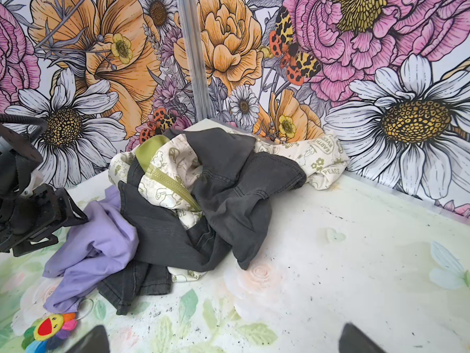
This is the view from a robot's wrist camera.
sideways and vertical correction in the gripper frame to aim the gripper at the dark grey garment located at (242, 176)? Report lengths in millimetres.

right by 44, then down by 79

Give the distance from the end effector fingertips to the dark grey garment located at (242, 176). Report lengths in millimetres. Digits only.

391

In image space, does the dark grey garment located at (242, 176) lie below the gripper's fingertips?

no

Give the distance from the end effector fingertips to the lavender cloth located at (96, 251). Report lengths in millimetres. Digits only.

348

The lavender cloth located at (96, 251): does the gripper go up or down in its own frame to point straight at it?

down

